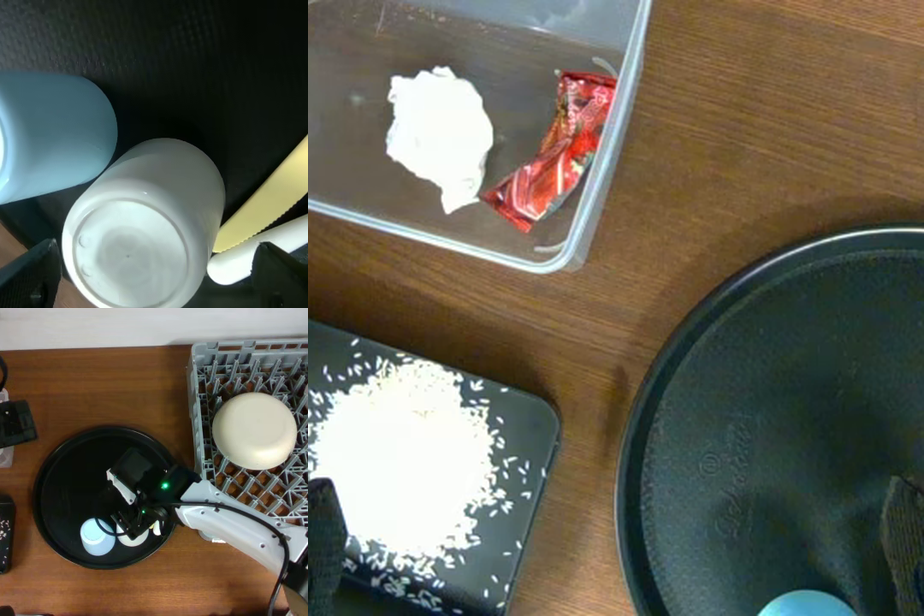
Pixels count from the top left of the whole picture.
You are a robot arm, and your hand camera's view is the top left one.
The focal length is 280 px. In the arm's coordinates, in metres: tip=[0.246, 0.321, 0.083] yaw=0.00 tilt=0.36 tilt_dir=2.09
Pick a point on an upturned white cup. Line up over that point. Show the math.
Upturned white cup: at (141, 223)
Going straight down, the gripper lands at: (160, 244)
Offset right in the picture ≈ -0.007 m
Offset up in the picture ≈ 0.007 m
Picture right, in the arm's axes = (cos(yaw), sin(yaw)) = (cos(0.00), sin(0.00)) = (1.000, 0.000)
Picture up, in the arm's axes = (-sin(yaw), cos(yaw)) = (0.000, 1.000)
Move = offset right × picture right + offset up × picture up = -0.007 × (1.000, 0.000) + 0.007 × (0.000, 1.000) = (-0.007, 0.007) m
Goal = tip + move = (0.246, 0.321) + (-0.007, 0.007) = (0.239, 0.328) m
Length of the move = √((-0.007)² + 0.007²) = 0.010 m
Lined up before the move (within 0.02 m)? 0.010 < 0.02, so yes
